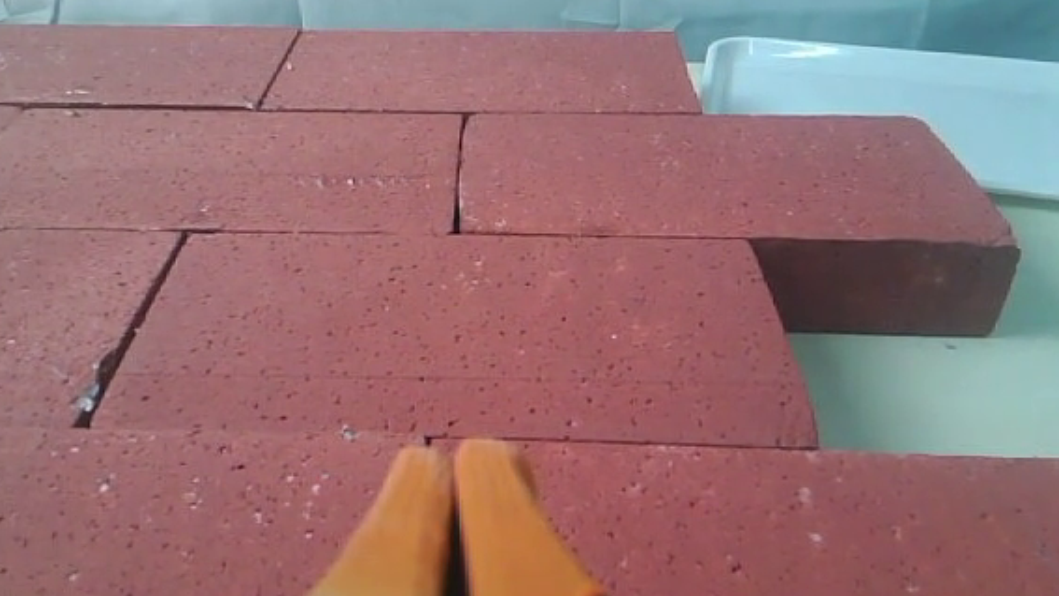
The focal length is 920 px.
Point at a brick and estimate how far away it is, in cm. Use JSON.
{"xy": [873, 232], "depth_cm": 39.1}
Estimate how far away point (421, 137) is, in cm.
46.9
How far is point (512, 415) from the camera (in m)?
0.307
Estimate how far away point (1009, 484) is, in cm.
27.9
